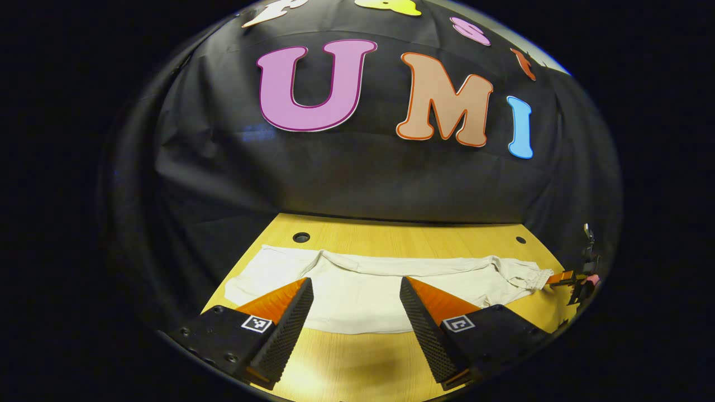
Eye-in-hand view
In camera coordinates, the surface at x=478, y=100 has a depth of 0.315 meters.
The range from the camera to the surface at x=386, y=317 is 0.263 meters.
From the viewpoint of this photo, the surface at x=365, y=216 is 0.560 meters away.
The surface at x=341, y=330 is at a depth of 0.237 meters.
In this photo, of the surface at x=281, y=95 and the surface at x=486, y=147, the more distant one is the surface at x=486, y=147.
Seen from the camera, the surface at x=286, y=264 lies at a depth of 0.386 meters.
The surface at x=341, y=330 and the surface at x=486, y=147 are 0.618 meters apart.
